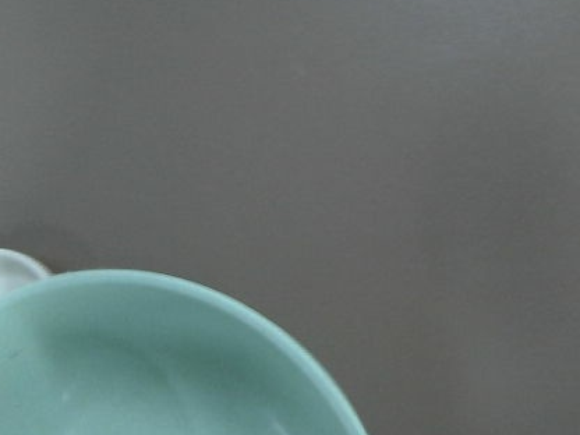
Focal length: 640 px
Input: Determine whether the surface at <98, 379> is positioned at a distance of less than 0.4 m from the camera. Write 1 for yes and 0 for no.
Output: 1
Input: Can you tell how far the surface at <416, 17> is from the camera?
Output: Approximately 0.287 m.
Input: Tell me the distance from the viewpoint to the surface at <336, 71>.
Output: 0.294 m from the camera.
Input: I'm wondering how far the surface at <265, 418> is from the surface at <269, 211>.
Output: They're about 0.110 m apart.
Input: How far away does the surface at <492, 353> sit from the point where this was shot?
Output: It's roughly 0.272 m from the lens.
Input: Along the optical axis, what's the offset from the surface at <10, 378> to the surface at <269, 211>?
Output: About 0.088 m further away.
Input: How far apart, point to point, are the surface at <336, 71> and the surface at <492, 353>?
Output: Looks like 0.143 m.
